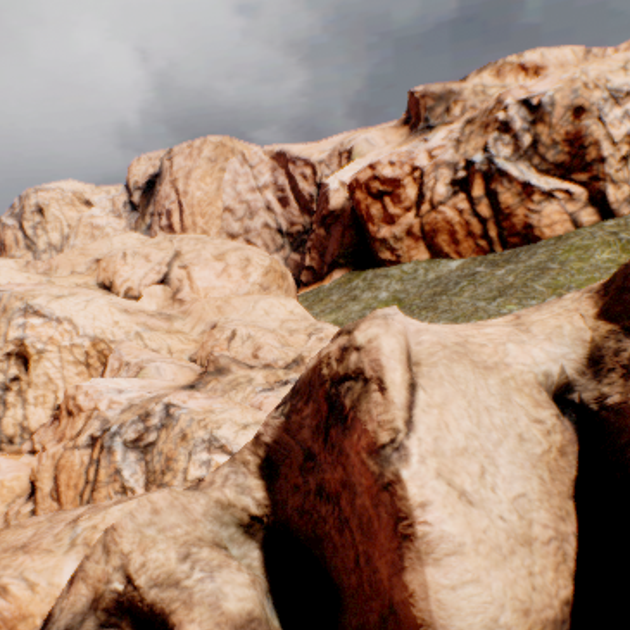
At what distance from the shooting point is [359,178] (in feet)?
211

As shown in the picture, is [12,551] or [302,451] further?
[12,551]

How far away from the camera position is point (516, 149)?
181 ft

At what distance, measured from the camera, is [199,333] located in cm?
4725

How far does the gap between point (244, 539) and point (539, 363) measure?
310cm

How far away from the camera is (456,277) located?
5304cm

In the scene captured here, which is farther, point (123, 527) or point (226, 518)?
point (226, 518)

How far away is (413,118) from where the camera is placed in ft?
268

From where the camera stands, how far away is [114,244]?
2675 inches

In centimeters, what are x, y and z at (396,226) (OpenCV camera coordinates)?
(842, -900, 6163)

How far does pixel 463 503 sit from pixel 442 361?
112cm

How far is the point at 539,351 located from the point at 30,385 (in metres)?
43.6

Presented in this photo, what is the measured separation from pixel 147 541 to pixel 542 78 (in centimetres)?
6353

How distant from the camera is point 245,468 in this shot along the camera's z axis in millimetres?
5369

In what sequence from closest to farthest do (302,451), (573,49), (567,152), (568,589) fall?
(568,589) < (302,451) < (567,152) < (573,49)

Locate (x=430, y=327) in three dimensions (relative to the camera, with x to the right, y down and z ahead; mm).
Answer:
(908, 123, 4521)

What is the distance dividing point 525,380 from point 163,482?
844 inches

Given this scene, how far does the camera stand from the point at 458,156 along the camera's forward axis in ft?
192

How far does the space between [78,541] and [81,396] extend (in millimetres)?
23713

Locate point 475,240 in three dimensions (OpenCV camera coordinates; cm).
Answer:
(1537, -681, 5646)

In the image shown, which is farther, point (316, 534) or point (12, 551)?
point (12, 551)

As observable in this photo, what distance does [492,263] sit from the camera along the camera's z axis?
52.9 meters

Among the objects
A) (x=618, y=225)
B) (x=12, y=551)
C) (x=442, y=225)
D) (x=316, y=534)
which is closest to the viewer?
(x=316, y=534)
